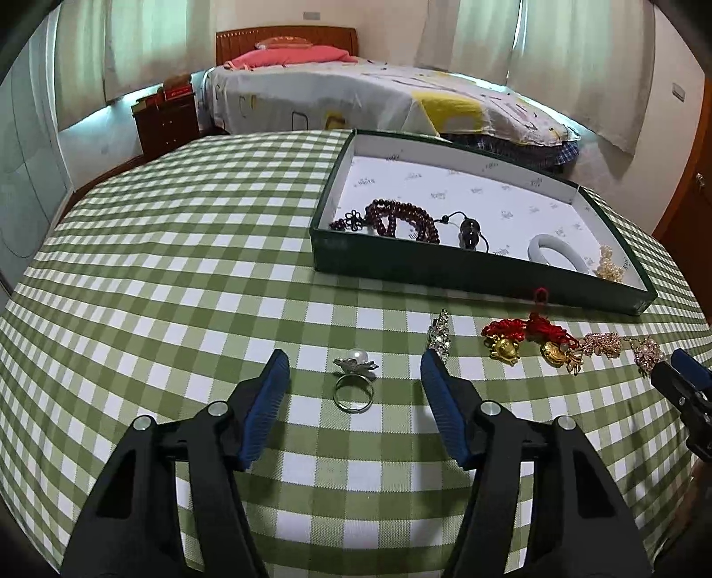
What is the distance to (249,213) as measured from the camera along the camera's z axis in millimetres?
220

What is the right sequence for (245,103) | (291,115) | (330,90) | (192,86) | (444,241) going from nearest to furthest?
(444,241) → (330,90) → (291,115) → (245,103) → (192,86)

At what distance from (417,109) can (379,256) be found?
402 mm

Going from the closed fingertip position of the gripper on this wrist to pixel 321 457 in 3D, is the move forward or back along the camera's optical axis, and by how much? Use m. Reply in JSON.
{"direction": "back", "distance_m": 0.026}

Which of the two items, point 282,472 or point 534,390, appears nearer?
point 282,472

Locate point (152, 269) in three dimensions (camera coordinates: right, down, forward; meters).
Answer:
(-0.158, -0.014, 0.170)

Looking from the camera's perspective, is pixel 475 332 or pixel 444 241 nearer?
pixel 475 332

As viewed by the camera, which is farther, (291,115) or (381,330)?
(291,115)

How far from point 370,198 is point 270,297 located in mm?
134

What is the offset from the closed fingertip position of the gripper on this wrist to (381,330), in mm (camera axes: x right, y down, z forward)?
(14, -10, 21)

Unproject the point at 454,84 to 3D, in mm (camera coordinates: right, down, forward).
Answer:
(406, -841, 851)

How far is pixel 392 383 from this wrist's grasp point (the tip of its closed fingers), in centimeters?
2.3

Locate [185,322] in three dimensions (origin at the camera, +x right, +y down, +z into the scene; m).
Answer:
(-0.105, 0.022, 0.144)

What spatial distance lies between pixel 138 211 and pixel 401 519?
349 mm

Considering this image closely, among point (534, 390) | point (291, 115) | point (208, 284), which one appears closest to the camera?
point (534, 390)

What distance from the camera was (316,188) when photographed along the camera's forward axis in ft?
0.822

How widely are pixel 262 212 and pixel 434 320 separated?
0.543 feet

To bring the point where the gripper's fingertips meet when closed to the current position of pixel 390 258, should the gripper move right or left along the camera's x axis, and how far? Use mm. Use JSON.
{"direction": "right", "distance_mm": 20}

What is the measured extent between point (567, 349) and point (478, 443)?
132 millimetres

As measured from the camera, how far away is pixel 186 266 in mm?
174

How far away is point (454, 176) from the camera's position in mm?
293

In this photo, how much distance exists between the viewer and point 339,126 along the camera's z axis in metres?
0.572

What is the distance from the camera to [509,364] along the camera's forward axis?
13.9cm

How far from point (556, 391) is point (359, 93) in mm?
606

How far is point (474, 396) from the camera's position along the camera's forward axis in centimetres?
8.0

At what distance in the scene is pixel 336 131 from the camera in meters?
0.374

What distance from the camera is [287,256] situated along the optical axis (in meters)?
0.187
